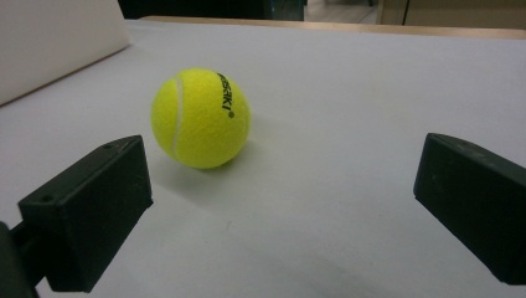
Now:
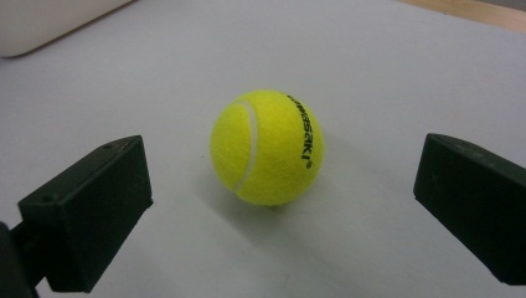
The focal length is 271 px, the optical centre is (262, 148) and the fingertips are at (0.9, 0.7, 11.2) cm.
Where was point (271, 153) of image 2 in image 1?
[193, 104]
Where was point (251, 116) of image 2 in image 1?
[177, 81]
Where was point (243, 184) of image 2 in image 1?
[176, 138]
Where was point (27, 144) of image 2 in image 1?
out of view
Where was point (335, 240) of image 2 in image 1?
[271, 189]
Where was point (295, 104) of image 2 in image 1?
[216, 73]
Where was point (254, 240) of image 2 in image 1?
[198, 201]
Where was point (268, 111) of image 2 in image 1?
[190, 75]
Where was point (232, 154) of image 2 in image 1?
[164, 113]
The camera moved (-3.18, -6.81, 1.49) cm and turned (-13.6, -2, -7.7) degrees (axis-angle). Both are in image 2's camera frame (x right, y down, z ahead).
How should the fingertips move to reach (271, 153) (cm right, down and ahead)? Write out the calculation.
Same point in image 1: (193, 104)
Lens distortion: small
Without the rotation = (193, 104) rotated by (13.6, 2, 7.7) degrees = (210, 26)
Disparity in y = 26 - 153 = -127 px
Pixels from centre = 26 - 148 = -122 px
Depth = (focal length · move down - pixels from centre · move ahead) / disparity = (271 · (-6.81) - (-122) · 1.49) / (-127) = (-1845.51 - (-181.78)) / (-127) = -1663.73 / (-127) = 13.1 cm
Right of the camera = (x - centre x) · depth / focal length = (271 - 262) · 13.1 / 271 = 0.4 cm
Down from the camera = (y - centre y) · depth / focal length = (153 - 148) · 13.1 / 271 = 0.2 cm
Offset = (right, down, depth) - fingertips = (0.4, 0.2, 13.1) - (0.9, 0.7, 11.2) = (-0.5, -0.5, 1.9) cm
Between the fingers? no
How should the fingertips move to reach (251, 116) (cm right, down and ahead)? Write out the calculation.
Same point in image 1: (177, 81)
Lens distortion: small
Without the rotation = (177, 81) rotated by (13.6, 2, 7.7) degrees = (195, -3)
Disparity in y = -3 - 116 = -119 px
Pixels from centre = -3 - 148 = -151 px
Depth = (focal length · move down - pixels from centre · move ahead) / disparity = (271 · (-6.81) - (-151) · 1.49) / (-119) = (-1845.51 - (-224.99)) / (-119) = -1620.52 / (-119) = 13.6 cm
Right of the camera = (x - centre x) · depth / focal length = (251 - 262) · 13.6 / 271 = -0.6 cm
Down from the camera = (y - centre y) · depth / focal length = (116 - 148) · 13.6 / 271 = -1.6 cm
Offset = (right, down, depth) - fingertips = (-0.6, -1.6, 13.6) - (0.9, 0.7, 11.2) = (-1.5, -2.3, 2.4) cm
Between the fingers? no
